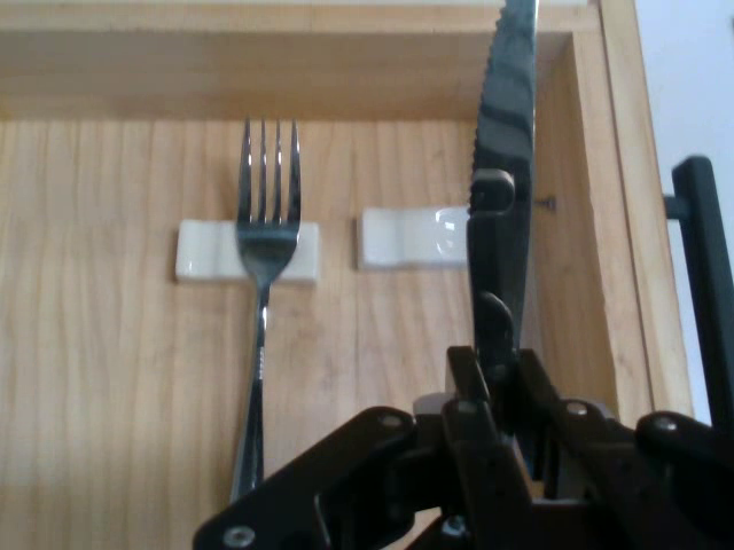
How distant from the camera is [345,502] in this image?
0.396ft

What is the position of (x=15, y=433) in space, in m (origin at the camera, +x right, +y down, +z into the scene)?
(-0.175, 0.080, 0.349)

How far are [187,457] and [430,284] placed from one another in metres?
0.154

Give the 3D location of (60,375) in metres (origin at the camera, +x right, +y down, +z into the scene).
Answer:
(-0.157, 0.052, 0.358)

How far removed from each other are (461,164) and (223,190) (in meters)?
0.136

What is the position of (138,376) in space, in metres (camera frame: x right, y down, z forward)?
(-0.118, 0.053, 0.359)

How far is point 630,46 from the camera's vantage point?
326mm

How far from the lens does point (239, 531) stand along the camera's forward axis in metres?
0.103

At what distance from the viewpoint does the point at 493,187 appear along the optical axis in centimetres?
15.9

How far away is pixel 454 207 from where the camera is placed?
37.5 cm

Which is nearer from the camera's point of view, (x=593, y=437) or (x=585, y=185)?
(x=593, y=437)

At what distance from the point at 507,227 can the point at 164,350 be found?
0.249 metres

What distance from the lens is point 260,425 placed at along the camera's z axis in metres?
0.348

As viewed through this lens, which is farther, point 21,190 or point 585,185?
point 21,190

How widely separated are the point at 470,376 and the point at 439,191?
241mm

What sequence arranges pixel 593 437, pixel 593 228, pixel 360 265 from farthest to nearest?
pixel 360 265 → pixel 593 228 → pixel 593 437

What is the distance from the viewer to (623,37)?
0.327 metres

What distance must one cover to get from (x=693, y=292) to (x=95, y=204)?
0.339 m

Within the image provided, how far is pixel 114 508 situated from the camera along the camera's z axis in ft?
1.117

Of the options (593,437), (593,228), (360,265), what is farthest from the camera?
(360,265)

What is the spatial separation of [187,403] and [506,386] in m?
0.227

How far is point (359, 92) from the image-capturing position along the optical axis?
37.1 centimetres

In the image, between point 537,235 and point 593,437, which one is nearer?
point 593,437
